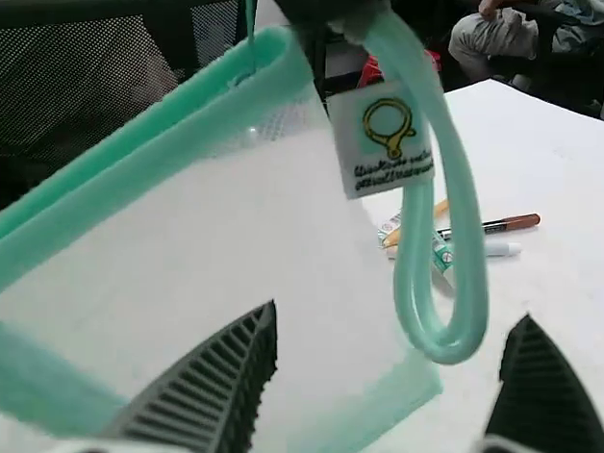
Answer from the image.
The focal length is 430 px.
### depth of point 224,396
I need it in millimetres. Format: JSON
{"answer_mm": 92}

### Checking: how far is point 501,225 from my camera right now (millimetres)? Format: JSON
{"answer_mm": 452}

### Please tell me the depth of point 202,382 as seen from the camera. I need it in millimetres. Format: JSON
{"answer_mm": 94}

